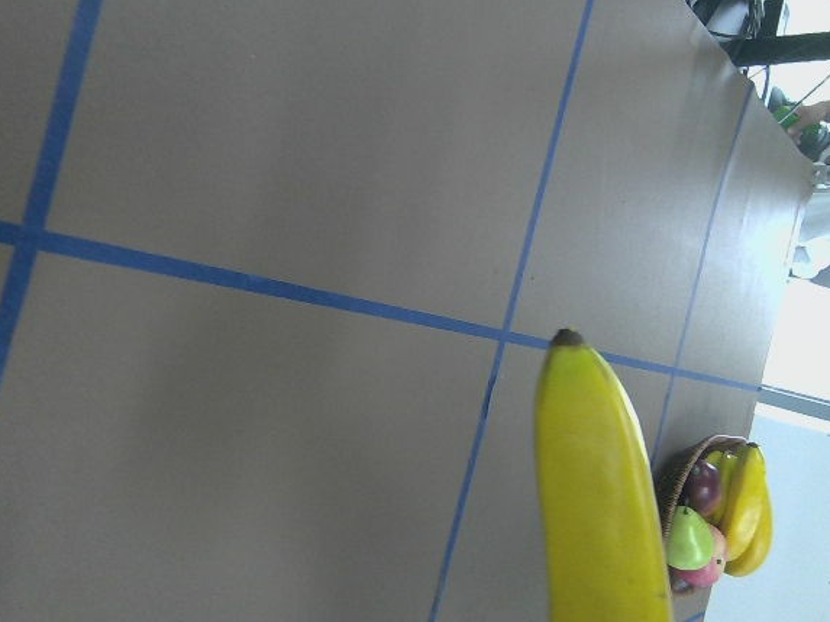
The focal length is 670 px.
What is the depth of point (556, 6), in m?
0.572
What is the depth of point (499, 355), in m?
0.595
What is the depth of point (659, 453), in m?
0.894
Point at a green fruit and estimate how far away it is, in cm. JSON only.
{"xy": [691, 545], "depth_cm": 83.8}
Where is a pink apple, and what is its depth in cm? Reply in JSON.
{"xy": [704, 577], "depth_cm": 89.2}
